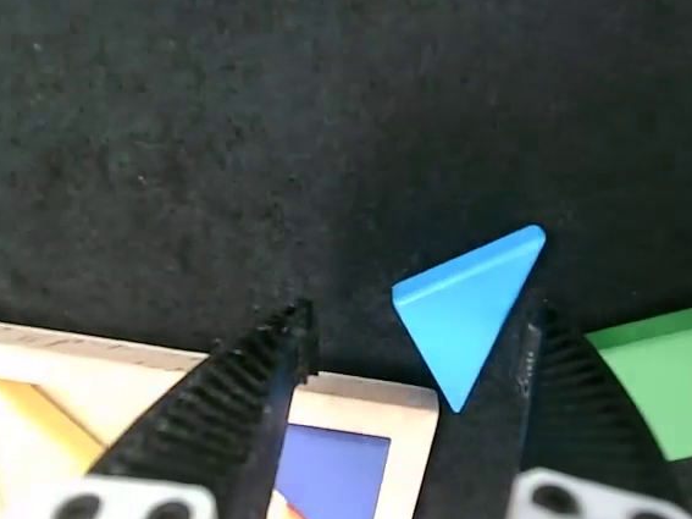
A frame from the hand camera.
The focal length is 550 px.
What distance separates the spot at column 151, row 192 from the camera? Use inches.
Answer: 4.9
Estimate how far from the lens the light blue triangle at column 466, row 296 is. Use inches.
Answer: 4.9
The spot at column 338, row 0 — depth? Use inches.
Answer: 4.0
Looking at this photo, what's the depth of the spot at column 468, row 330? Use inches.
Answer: 5.0
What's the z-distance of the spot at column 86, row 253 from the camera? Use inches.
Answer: 5.3
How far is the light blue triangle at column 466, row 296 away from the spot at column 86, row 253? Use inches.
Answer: 3.5
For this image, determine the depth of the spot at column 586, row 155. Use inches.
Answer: 4.4
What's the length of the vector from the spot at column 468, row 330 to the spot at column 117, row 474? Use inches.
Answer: 3.1
